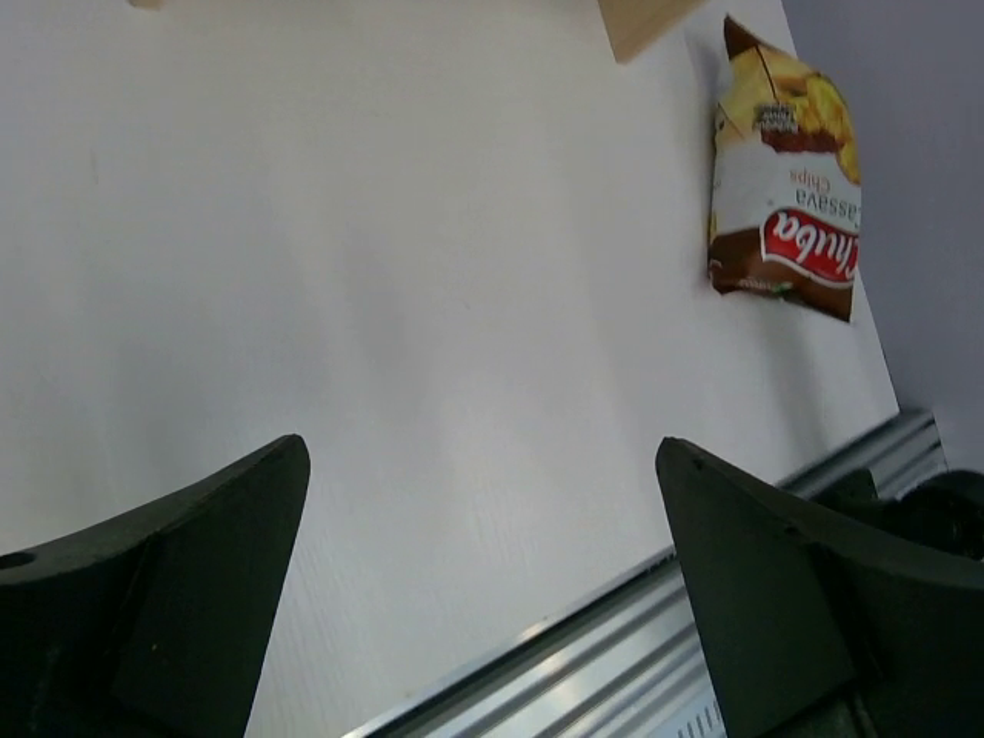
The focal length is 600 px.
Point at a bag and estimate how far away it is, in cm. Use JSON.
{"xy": [784, 229], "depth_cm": 52.2}
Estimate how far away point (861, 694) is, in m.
0.070
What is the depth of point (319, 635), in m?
0.316
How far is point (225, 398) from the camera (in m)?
0.310
